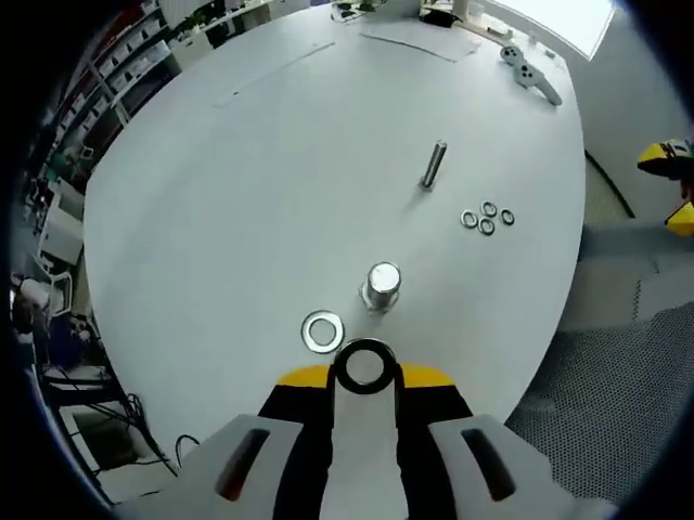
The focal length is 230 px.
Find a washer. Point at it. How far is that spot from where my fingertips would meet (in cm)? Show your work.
Where the fingertips would meet: at (356, 351), depth ≈ 12.4 cm
Washer: at (329, 316), depth ≈ 18.5 cm
Ahead = object depth - fingertip depth = 18.5 - 12.4 = 6.1 cm
Right of the fingertips ≈ -2.4 cm
Down from the fingertips ≈ -0.6 cm
Total distance = √(ahead² + right² + down²) = √(6.1² + (-2.4)² + (-0.6)²) = 6.6 cm
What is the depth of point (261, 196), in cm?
21.6
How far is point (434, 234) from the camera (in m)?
0.201
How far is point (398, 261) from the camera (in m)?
0.195
